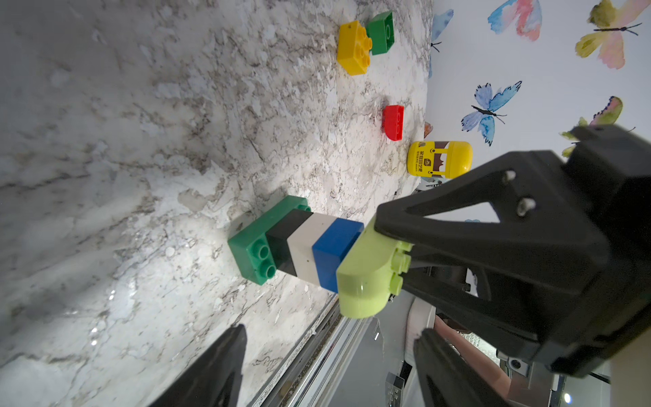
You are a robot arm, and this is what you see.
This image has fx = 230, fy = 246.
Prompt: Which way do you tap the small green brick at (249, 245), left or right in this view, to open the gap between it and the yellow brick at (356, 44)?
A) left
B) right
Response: A

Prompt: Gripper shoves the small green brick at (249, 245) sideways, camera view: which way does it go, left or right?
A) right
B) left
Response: B

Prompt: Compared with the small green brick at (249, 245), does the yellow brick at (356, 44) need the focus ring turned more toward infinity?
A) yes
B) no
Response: A

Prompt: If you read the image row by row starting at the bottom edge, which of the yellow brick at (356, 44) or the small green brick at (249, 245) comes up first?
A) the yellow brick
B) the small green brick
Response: B

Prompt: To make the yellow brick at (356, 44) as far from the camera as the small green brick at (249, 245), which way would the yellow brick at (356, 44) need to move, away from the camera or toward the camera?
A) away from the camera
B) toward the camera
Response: B

